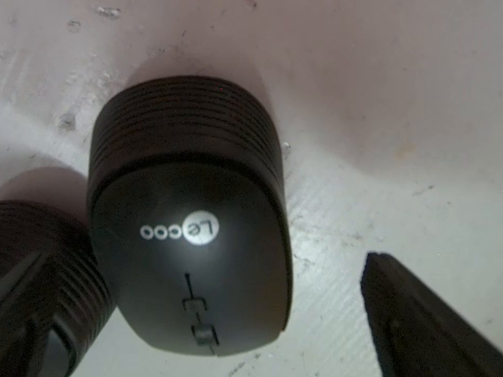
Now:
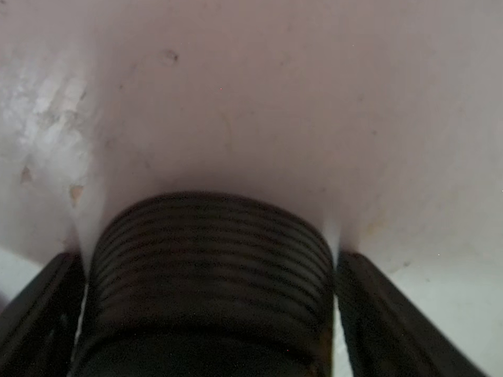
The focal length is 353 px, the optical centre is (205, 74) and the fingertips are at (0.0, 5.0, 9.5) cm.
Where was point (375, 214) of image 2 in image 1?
[405, 141]
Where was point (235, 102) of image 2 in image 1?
[298, 41]
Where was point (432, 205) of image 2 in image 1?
[451, 134]
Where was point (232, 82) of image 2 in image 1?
[296, 25]
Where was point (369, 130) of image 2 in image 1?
[400, 67]
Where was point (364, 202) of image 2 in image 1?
[396, 129]
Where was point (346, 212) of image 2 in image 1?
[382, 138]
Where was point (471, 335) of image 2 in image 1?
[486, 258]
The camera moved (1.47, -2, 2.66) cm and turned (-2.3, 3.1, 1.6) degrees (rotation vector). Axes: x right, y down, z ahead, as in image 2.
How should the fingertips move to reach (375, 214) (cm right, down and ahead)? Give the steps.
Match in image 1: (405, 141)
Lens distortion: small
With the camera's turn undone = (405, 141) rotated by (2.3, -3.1, -1.6) degrees = (381, 120)
Shift in y = 120 − 214 = -94 px
Pixels from centre = 120 − 74 = 46 px
Depth = (focal length × move down − pixels from centre × move ahead) / shift = (353 × (-2) − 46 × 2.66) / (-94) = (-706 − 122.36) / (-94) = -828.36 / (-94) = 8.8 cm
Right of the camera ≈ 4.3 cm
Down from the camera ≈ 3.3 cm
From the fingertips = (right, down, depth) − fingertips = (4.3, 3.3, 8.8) − (0.0, 5.0, 9.5) = (4.3, -1.7, -0.7) cm
Would closing now pinch that exact spot? no
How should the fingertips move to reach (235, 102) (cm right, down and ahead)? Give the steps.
Match in image 1: (298, 41)
Lens distortion: small
With the camera's turn undone = (298, 41) rotated by (2.3, -3.1, -1.6) degrees = (277, 25)
Shift in y = 25 − 102 = -77 px
Pixels from centre = 25 − 74 = -49 px
Depth = (focal length × move down − pixels from centre × move ahead) / shift = (353 × (-2) − (-49) × 2.66) / (-77) = (-706 − (-130.34)) / (-77) = -575.66 / (-77) = 7.5 cm
Right of the camera = (x − centre x) × depth / focal length = (235 − 205) × 7.5 / 353 = 0.6 cm
Down from the camera = (y − centre y) × depth / focal length = (102 − 74) × 7.5 / 353 = 0.6 cm
From the fingertips = (right, down, depth) − fingertips = (0.6, 0.6, 7.5) − (0.0, 5.0, 9.5) = (0.6, -4.4, -2.0) cm
Would closing now pinch that exact spot? no
